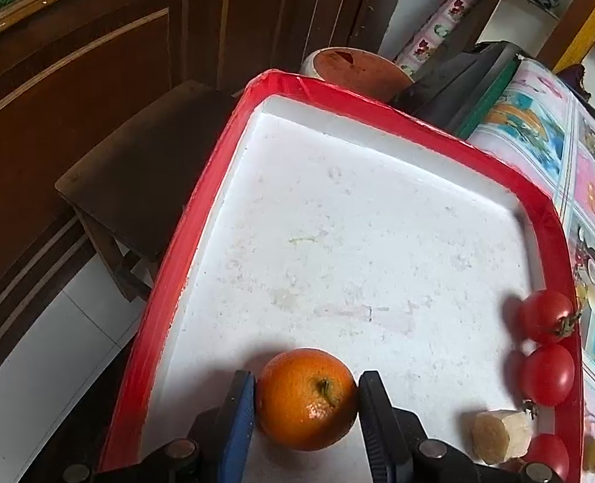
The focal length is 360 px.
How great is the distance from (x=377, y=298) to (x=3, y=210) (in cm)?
76.7

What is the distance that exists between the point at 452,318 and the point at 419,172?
0.294 ft

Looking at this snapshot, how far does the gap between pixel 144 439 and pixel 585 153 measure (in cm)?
48.2

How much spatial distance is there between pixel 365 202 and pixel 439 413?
108mm

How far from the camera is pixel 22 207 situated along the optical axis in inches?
24.10

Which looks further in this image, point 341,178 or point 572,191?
point 572,191

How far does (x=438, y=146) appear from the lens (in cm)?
19.3

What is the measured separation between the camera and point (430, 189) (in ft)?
0.658

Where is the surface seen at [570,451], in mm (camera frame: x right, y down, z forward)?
(136, 99, 118)

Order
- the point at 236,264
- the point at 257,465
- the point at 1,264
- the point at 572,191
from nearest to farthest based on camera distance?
the point at 257,465 < the point at 236,264 < the point at 572,191 < the point at 1,264

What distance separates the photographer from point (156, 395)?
112 mm

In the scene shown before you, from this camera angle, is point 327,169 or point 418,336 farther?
point 327,169

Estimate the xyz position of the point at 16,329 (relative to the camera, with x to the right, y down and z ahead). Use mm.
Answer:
(-747, 203, 721)

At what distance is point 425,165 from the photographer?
203 millimetres

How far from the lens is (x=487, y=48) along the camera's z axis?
0.425 metres

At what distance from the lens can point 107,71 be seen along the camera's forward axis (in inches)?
24.71

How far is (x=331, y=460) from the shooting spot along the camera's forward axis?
117mm

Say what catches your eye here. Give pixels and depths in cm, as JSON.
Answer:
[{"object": "orange", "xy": [308, 399], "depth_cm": 10.1}, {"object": "red-rimmed tray", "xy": [428, 125], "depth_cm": 18.5}]
